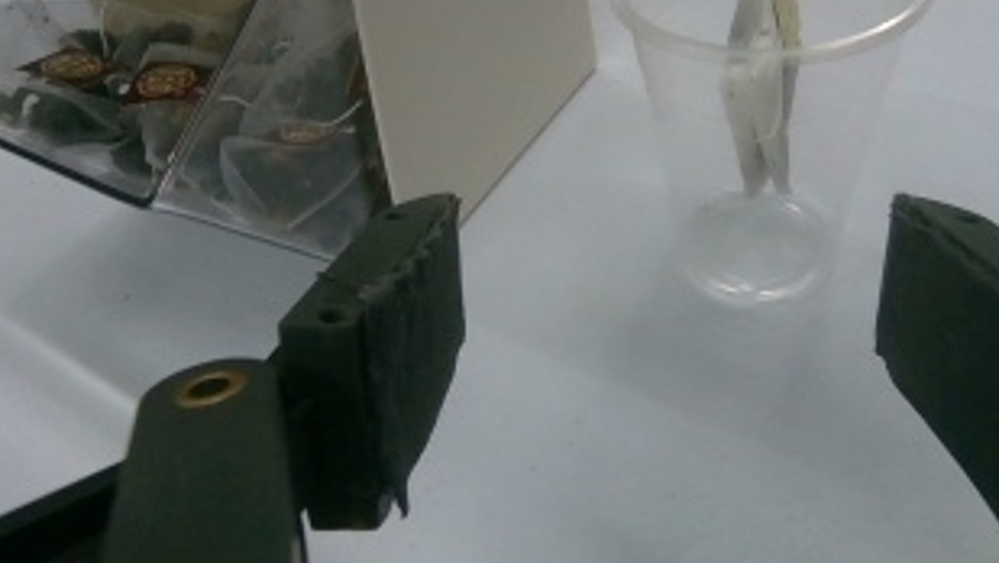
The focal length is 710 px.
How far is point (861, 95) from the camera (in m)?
0.147
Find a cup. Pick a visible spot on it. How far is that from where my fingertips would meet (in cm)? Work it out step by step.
Where the fingertips would meet: pixel (662, 231), depth ≈ 11.2 cm
Cup: pixel (767, 98), depth ≈ 14.1 cm
Forward = object depth - fingertip depth = 14.1 - 11.2 = 2.9 cm
Right of the fingertips ≈ 2.4 cm
Down from the fingertips ≈ -2.5 cm
Distance = sqrt(forward^2 + right^2 + down^2) = sqrt(2.9^2 + 2.4^2 + (-2.5)^2) = 4.5 cm
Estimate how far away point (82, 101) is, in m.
0.202
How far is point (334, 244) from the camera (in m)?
0.203
